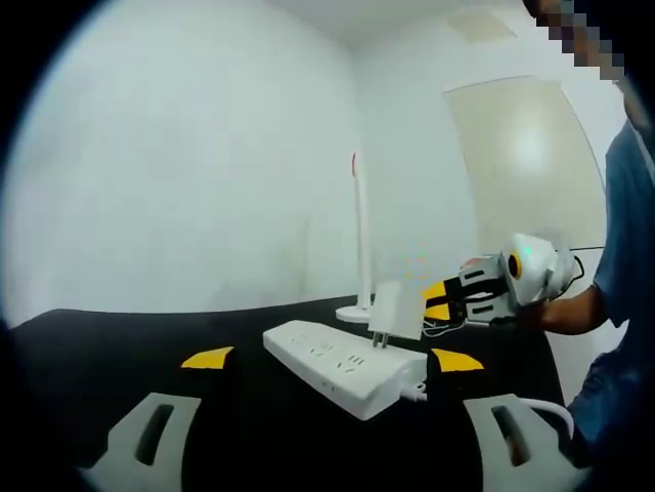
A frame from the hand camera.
camera-to-point [435, 96] distance:
28 in
camera-to-point [278, 136] distance:
28 in
camera-to-point [206, 211] distance:
21 in
camera-to-point [175, 355] distance:
8 in
camera-to-point [212, 132] distance:
21 in
camera-to-point [358, 86] distance:
42 in
dist point [435, 96] to point [358, 86]:
23 in
3D distance between point [206, 211] and point [212, 132]:
10 in
